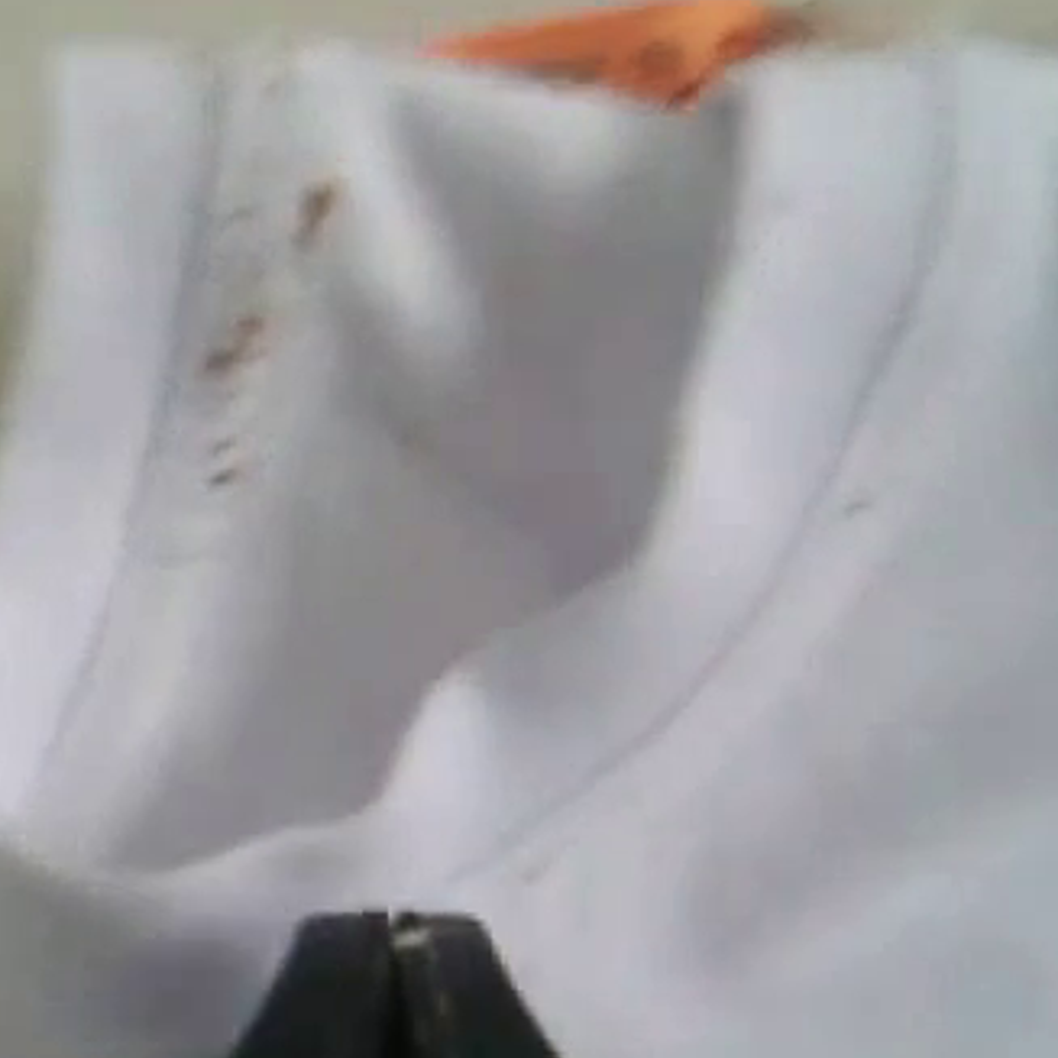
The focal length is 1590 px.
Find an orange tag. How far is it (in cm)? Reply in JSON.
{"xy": [632, 40], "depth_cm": 18.3}
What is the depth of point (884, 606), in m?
0.17
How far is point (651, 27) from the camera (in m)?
0.18
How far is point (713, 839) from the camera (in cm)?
16.6
